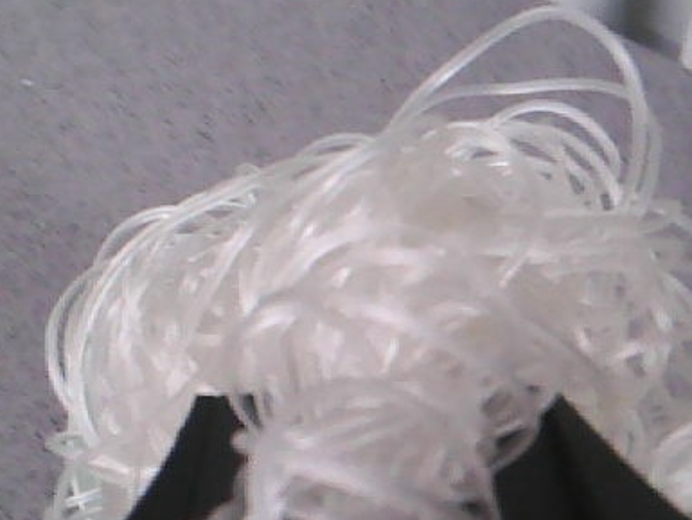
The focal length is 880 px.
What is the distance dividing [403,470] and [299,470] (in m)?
0.01

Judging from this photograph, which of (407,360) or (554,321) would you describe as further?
(554,321)

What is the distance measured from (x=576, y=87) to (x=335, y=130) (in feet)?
0.52

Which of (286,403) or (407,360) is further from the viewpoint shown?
(407,360)

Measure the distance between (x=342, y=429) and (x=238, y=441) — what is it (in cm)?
1.3

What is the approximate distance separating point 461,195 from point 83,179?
1.387ft

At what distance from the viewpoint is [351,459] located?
9.8cm

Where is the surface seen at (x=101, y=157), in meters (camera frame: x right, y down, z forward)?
(-0.159, -0.067, 0.575)

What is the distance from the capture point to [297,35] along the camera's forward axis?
0.63m

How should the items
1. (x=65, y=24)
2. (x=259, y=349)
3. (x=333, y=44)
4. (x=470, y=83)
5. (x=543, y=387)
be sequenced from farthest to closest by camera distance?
(x=65, y=24), (x=333, y=44), (x=470, y=83), (x=259, y=349), (x=543, y=387)

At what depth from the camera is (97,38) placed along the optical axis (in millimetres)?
651

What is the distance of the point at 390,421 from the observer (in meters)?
0.10

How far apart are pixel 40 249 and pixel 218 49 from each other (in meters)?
0.20

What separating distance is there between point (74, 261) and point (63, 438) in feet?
0.39

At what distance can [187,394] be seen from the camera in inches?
7.18

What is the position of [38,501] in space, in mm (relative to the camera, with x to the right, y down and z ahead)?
(-147, 115, 434)

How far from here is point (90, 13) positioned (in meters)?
0.67

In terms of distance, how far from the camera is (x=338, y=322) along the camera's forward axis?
0.455 ft

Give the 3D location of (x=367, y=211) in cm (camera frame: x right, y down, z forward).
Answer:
(0.4, -1.0, 17.7)

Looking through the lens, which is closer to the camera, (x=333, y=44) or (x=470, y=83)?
(x=470, y=83)

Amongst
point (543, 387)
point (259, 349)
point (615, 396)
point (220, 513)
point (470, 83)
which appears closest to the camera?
point (220, 513)

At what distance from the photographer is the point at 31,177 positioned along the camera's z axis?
571 millimetres

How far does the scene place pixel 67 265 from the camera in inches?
20.59
